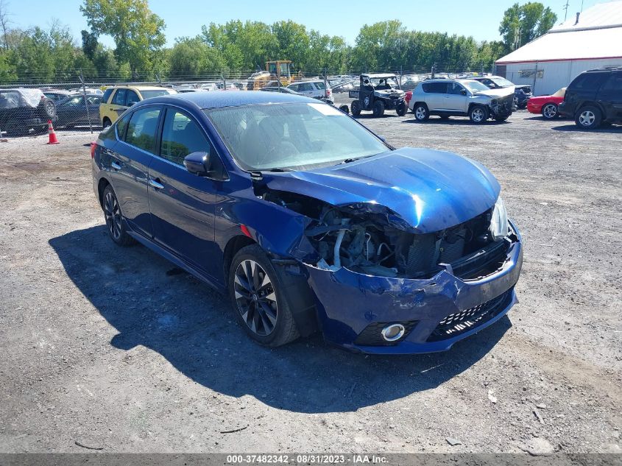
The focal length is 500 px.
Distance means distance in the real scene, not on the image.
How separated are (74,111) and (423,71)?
3905 centimetres

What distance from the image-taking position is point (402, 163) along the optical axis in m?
3.99

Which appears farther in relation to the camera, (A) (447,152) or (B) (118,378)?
(A) (447,152)

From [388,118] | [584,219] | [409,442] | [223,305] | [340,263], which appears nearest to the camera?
[409,442]

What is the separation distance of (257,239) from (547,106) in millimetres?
20315

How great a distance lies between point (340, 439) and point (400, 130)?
54.5 ft

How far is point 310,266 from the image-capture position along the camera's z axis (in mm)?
3223

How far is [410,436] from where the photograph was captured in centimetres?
277

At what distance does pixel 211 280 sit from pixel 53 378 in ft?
4.39

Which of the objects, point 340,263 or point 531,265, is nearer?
point 340,263

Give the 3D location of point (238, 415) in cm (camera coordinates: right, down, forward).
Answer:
(-43, 110, 300)

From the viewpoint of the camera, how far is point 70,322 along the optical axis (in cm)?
422

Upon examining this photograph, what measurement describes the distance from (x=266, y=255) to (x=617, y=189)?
692 cm

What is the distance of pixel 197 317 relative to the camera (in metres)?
4.23

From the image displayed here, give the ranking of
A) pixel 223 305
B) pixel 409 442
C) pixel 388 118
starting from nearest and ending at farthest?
pixel 409 442 < pixel 223 305 < pixel 388 118

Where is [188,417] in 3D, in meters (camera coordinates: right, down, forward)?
(-0.74, 1.11, 2.99)

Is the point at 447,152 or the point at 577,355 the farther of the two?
the point at 447,152

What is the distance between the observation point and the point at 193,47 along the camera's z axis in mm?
77375

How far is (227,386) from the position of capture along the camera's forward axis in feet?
10.8

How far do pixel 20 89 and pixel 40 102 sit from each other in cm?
73

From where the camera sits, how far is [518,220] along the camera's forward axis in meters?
6.50

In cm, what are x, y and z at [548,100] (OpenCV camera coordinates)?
(971, -541, 2039)

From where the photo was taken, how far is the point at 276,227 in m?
3.40
